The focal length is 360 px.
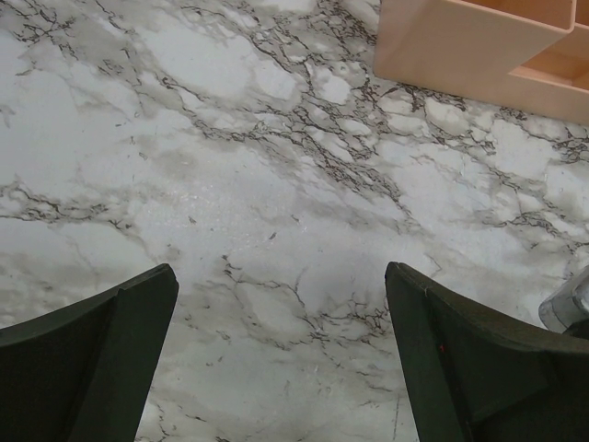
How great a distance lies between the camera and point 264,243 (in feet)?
0.819

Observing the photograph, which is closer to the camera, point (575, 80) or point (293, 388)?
point (293, 388)

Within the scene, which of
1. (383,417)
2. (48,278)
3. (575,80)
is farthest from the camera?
(575,80)

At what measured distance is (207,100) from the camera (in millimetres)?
250

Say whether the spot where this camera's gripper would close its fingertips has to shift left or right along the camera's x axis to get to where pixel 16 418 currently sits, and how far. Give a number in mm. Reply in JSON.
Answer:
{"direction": "left", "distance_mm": 45}

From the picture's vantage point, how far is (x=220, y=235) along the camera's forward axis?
24.5 centimetres

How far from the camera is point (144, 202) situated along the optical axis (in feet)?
0.784

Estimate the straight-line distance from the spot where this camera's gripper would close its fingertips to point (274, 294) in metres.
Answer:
0.104

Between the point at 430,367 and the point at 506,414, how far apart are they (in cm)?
3.6

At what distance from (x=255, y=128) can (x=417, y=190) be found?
12.8 centimetres

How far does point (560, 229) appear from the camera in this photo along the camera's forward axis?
0.947ft

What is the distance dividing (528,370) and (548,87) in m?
0.267

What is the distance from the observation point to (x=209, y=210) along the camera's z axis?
0.805ft

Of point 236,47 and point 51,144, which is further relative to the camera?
point 236,47

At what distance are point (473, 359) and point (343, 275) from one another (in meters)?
0.179

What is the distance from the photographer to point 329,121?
26.4 centimetres

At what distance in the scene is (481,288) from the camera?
0.898ft

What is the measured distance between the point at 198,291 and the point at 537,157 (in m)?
0.283

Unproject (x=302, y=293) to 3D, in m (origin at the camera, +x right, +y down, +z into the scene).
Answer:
(0.003, 0.047, 0.251)

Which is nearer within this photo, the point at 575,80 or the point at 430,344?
the point at 430,344

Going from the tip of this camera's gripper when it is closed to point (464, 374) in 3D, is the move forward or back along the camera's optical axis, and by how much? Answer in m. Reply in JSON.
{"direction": "back", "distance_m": 0.066}

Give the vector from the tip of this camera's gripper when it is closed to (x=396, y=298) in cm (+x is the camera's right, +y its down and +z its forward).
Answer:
(4.5, 0.9, -1.2)

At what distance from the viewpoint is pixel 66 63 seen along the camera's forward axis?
0.237 metres

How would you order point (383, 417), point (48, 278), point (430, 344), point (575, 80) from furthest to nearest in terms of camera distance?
point (575, 80), point (383, 417), point (48, 278), point (430, 344)

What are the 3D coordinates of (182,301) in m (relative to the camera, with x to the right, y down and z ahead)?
(-0.076, 0.050, 0.238)

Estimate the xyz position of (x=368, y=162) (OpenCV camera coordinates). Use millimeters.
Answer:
(52, -47, 266)

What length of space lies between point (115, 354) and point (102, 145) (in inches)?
7.18
